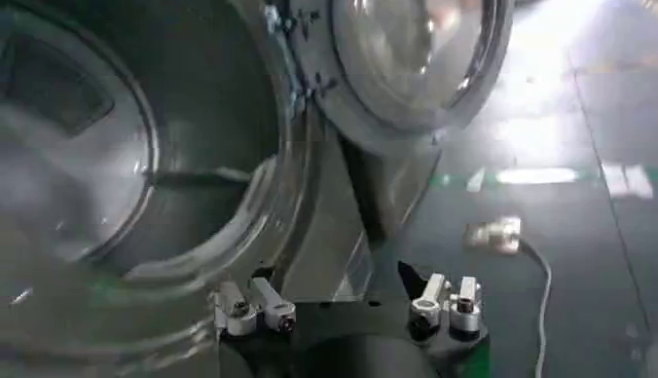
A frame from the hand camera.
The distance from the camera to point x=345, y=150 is 782 millimetres.
